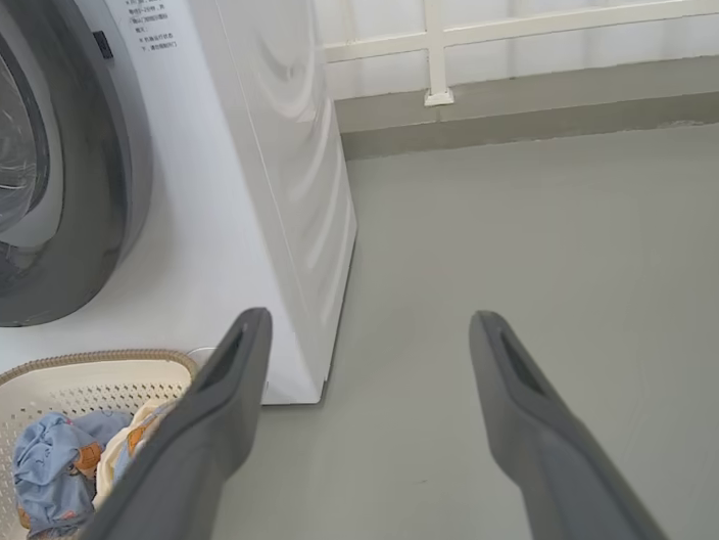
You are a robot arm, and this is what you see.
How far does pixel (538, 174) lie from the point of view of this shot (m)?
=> 1.013 m
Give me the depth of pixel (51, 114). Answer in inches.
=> 15.3 in
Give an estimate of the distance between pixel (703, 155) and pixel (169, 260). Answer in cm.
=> 98.4 cm
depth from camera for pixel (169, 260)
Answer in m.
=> 0.507 m
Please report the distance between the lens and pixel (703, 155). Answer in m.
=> 0.956 m
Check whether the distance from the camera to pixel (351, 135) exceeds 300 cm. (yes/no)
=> no
